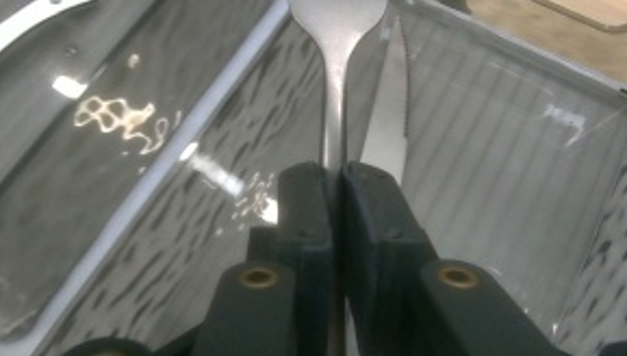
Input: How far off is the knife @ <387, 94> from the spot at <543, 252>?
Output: ~10.3 centimetres
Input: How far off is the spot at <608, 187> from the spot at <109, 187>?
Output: ~23.0 centimetres
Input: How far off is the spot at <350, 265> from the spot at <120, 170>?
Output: ~14.5 centimetres
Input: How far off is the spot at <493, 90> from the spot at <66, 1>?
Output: ~22.7 centimetres
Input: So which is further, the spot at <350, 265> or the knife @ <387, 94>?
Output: I think the knife @ <387, 94>.
